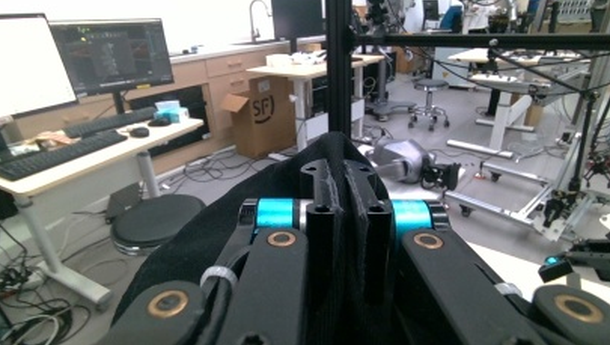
Which has the larger distance to the camera, the spot at (249, 71) or the spot at (134, 152)? Answer in a sentence.

Comparing the spot at (249, 71) with the spot at (134, 152), the object at greater depth is the spot at (249, 71).

Which has the larger distance to the camera, the spot at (527, 196) or the spot at (238, 158)? Answer in a sentence.

Comparing the spot at (527, 196) with the spot at (238, 158), the object at greater depth is the spot at (238, 158).

Find the depth of the spot at (184, 154). Answer in feet. Answer in a sentence.

The z-distance from the camera to the spot at (184, 154) is 9.0ft.

What's the z-distance of the spot at (229, 9) from the camera? Answer in feet. Answer in a sentence.

The spot at (229, 9) has a depth from the camera of 9.7ft.

